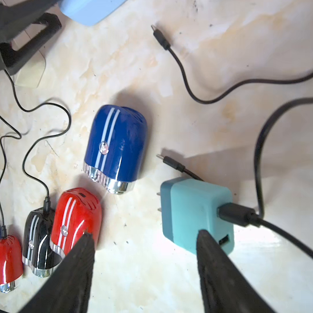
Give me the width of the blue shaver seen at [119, 145], please.
A: 97 mm
B: 52 mm
Answer: B
Find the real distance, not the image one, between the black shaver seen at [38, 236] and the red shaver seen at [75, 218].
A: 78 mm
B: 141 mm
C: 253 mm
Answer: A
Using depth, how far is the teal charger seen at [196, 211] from the blue shaver seen at [119, 145]?
A: 144 mm
B: 76 mm
Answer: B
distance from camera to the red shaver seen at [75, 218]?
A: 197 mm
B: 105 mm
Answer: A
What's the depth of the black shaver seen at [38, 236] in this frame?
A: 437 mm
B: 127 mm
C: 68 mm
D: 235 mm
Answer: D
